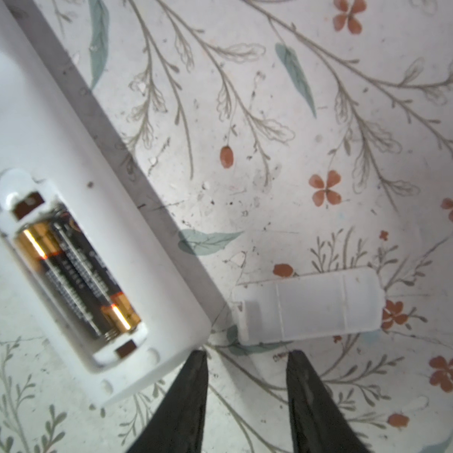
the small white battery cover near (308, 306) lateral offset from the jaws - 3 cm to the right
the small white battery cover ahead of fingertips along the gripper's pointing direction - 2 cm
